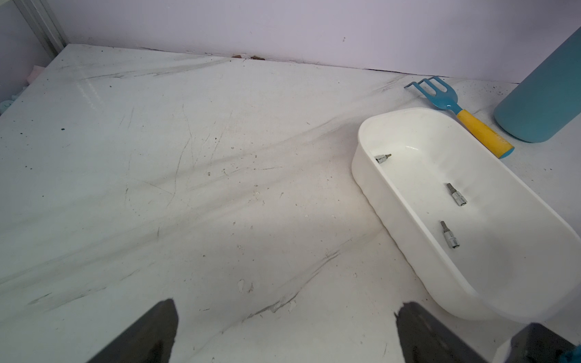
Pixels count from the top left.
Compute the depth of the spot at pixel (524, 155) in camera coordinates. Somewhere near 41.1 cm.
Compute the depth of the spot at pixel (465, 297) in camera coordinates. Somewhere near 19.8 cm.
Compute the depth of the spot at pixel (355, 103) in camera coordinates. Somewhere near 43.5 cm.
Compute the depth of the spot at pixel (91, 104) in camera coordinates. Somewhere near 35.6 cm.
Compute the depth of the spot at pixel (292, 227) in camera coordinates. Somewhere near 27.8 cm.
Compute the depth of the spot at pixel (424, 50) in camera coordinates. Somewhere near 48.1 cm.
